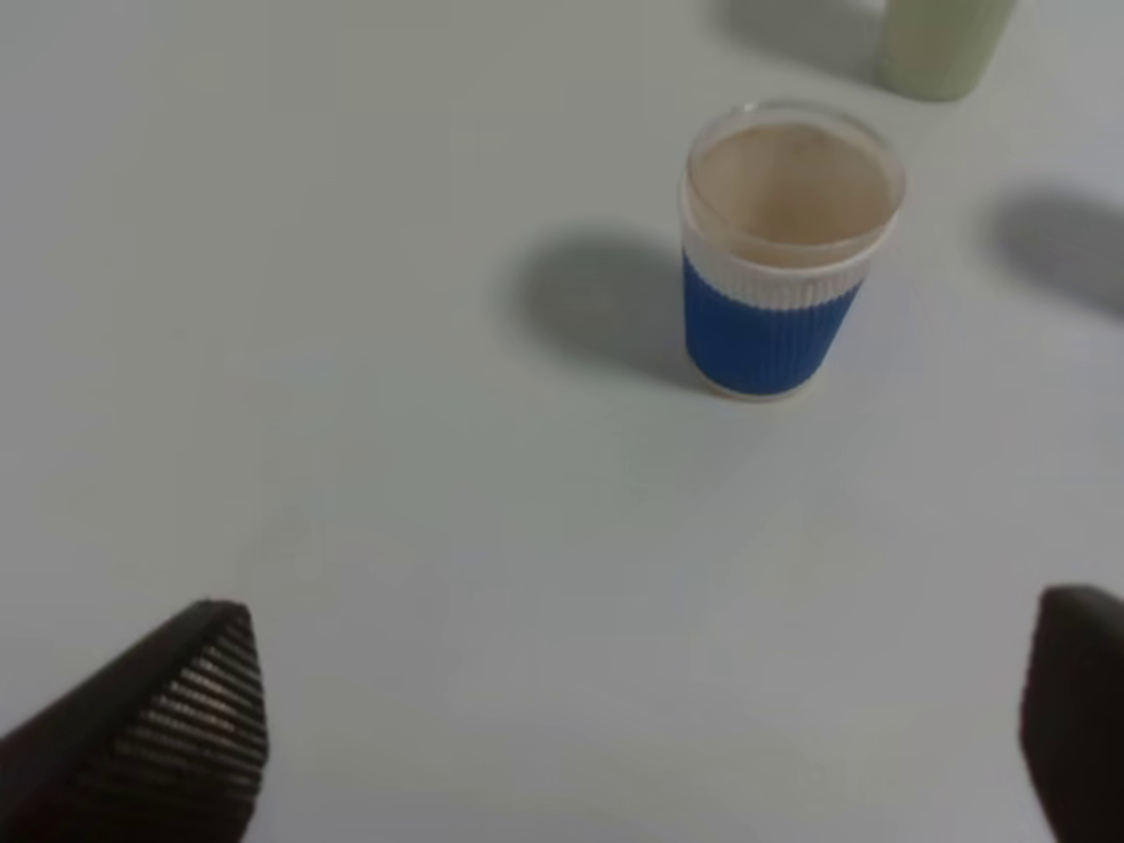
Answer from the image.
> Using clock directions with 12 straight ahead, is the bottle at (938,43) nearer 9 o'clock or 3 o'clock for someone behind the camera facing the same way?
3 o'clock
> Two claims: the bottle at (938,43) is to the left of the blue cup, or the bottle at (938,43) is to the right of the blue cup, from the camera's view. Which direction appears in the true claim: right or left?
right
> To crop the bottle at (938,43) out of the photo while keeping the blue cup, which edge should you trim from: top or bottom?
top
